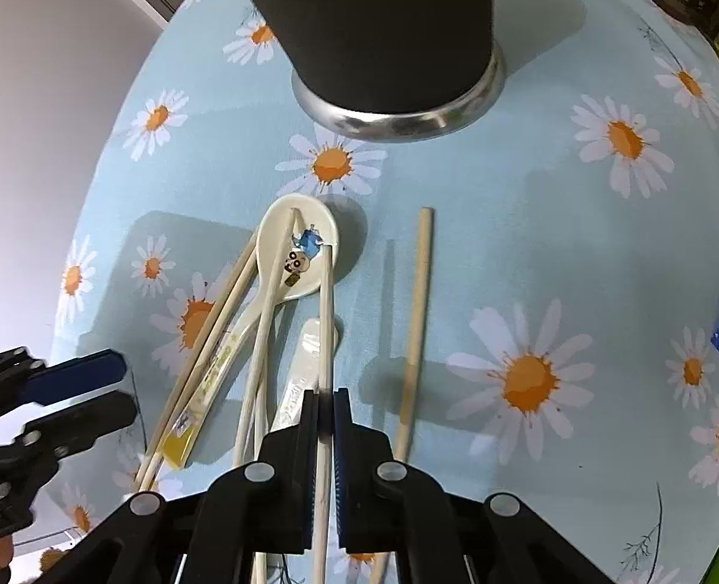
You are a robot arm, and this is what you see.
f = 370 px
Depth-wise, which is further back, point column 272, row 244 or point column 401, row 2?
Options: point column 401, row 2 | point column 272, row 244
Answer: point column 272, row 244
Check: the single chopstick near column 418, row 321 nearer than 0.2m to camera?
Options: No | Yes
Answer: Yes
does the camera sit more than 0.08m from point column 391, row 150
Options: Yes | No
Answer: Yes
If you measured from the camera, would point column 124, row 249 or point column 458, row 294 be closer?
Options: point column 458, row 294 | point column 124, row 249
Answer: point column 458, row 294
Tell me the distance between the camera and point column 174, row 402.
Options: 0.169m | 0.278m | 0.103m
Answer: 0.169m
